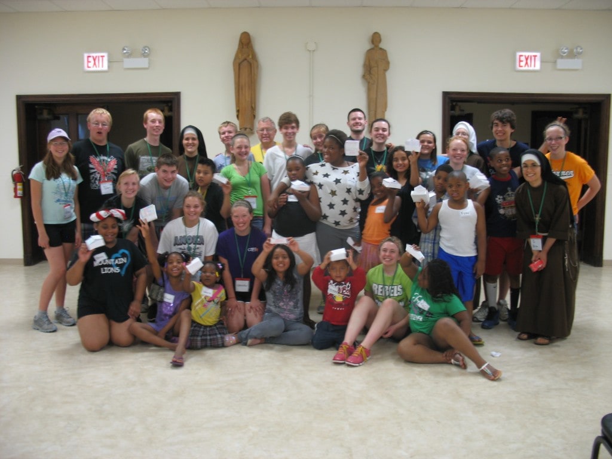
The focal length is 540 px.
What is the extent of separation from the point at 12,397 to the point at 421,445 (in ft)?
7.54

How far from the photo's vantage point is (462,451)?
2477mm

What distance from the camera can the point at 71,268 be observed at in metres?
3.86

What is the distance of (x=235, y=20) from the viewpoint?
694 cm

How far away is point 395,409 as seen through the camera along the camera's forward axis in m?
2.91

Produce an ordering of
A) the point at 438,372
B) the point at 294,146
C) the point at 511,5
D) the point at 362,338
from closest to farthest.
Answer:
1. the point at 438,372
2. the point at 362,338
3. the point at 294,146
4. the point at 511,5

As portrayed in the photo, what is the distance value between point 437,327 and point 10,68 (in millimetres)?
6660

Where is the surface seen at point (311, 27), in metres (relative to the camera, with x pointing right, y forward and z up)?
(0.07, 6.93, 2.61)

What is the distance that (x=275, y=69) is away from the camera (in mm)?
6969

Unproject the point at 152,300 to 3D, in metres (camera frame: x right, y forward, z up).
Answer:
(-1.29, 4.49, -0.59)

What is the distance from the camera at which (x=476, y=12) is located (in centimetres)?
691

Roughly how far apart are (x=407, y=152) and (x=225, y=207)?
1.59 metres

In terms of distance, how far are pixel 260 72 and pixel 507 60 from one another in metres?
3.22

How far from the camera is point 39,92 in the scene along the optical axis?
7188 millimetres

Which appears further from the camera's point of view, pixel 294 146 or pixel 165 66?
pixel 165 66

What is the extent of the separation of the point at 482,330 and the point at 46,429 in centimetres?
325

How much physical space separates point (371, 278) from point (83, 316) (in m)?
2.12

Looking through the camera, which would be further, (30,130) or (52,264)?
(30,130)

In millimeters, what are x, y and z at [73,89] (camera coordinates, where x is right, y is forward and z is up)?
(-3101, 7148, 1872)

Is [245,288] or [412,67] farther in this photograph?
[412,67]

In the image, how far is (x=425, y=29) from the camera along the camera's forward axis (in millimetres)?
6945

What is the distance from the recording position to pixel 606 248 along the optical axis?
24.2 ft

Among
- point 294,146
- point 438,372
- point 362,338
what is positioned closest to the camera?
point 438,372
